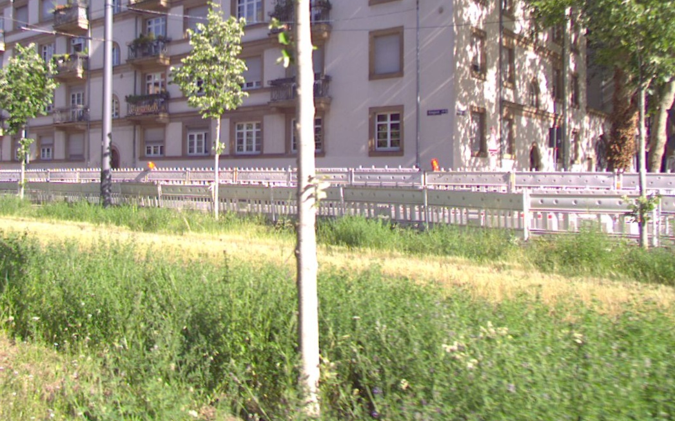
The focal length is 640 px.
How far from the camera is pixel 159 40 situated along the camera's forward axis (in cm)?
3374

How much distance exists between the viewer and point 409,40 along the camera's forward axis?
2637cm

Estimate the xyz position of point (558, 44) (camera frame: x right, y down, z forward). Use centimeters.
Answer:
(1184, -884, 3642)

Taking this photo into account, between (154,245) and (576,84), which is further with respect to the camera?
(576,84)

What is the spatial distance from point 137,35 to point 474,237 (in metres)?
29.4

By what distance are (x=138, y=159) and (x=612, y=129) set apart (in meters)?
32.0

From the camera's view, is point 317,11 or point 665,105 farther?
point 665,105

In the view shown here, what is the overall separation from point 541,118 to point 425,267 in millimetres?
25973

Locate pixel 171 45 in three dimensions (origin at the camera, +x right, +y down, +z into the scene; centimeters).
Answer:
(-922, -892, 3433)

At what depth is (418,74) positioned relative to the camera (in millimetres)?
26171

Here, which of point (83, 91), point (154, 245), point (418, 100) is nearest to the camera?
point (154, 245)

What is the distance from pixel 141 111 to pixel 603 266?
29.9m

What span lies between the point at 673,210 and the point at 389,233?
15.9ft

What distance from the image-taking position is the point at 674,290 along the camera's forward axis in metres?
8.86

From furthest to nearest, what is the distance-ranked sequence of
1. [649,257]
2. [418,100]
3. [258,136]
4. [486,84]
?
[258,136]
[486,84]
[418,100]
[649,257]

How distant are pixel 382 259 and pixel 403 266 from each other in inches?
35.0

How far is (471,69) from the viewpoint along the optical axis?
88.4ft

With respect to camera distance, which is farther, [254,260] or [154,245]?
[154,245]

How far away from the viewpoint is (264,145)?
30787mm

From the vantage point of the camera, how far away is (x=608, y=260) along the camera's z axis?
10552mm

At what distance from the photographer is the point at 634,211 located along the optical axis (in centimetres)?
1248

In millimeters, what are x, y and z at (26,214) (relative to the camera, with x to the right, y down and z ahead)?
(-10233, 170, 20126)

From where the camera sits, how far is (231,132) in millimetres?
32015
